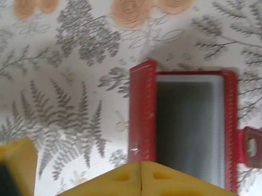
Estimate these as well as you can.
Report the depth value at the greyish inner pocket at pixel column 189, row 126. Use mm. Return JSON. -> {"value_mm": 198}
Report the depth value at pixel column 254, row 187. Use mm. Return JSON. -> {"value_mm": 184}
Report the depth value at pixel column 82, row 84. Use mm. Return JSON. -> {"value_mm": 263}
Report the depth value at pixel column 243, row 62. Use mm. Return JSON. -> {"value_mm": 186}
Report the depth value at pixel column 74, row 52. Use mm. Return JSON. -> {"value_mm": 268}
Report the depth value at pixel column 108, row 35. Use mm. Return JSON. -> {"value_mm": 247}
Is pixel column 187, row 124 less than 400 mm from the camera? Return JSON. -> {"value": true}
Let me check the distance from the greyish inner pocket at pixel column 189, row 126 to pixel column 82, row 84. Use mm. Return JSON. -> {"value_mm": 113}
